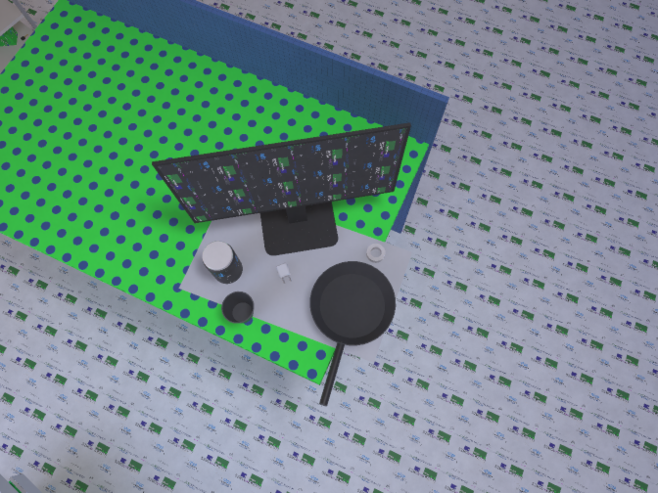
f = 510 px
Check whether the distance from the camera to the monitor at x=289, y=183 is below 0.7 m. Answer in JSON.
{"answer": false}
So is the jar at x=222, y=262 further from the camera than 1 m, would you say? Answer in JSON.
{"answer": true}
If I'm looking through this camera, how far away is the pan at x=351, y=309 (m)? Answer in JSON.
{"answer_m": 1.47}
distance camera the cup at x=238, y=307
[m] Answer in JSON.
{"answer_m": 1.47}
